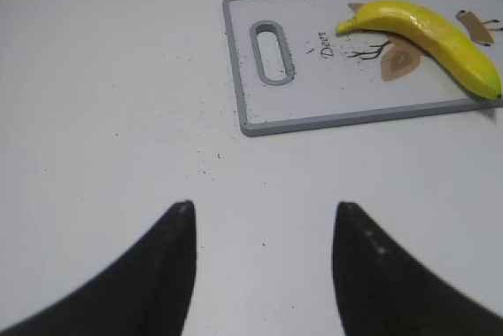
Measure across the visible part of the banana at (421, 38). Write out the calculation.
Actual size ≈ 16.2 cm
Opposite edges: (358, 10), (498, 72)
Apparent size = sqrt((498 - 358)^2 + (72 - 10)^2) = 153 px
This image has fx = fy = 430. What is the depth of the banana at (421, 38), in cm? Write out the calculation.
Distance from the camera = focal length * actual size / apparent size = 430 * 16.2 / 153 = 45.5 cm
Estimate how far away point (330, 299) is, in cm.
32.6
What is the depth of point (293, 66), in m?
0.480
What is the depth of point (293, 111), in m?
0.439
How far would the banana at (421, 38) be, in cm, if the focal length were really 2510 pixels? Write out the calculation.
Distance from the camera = focal length * actual size / apparent size = 2510 * 16.2 / 153 = 265.8 cm
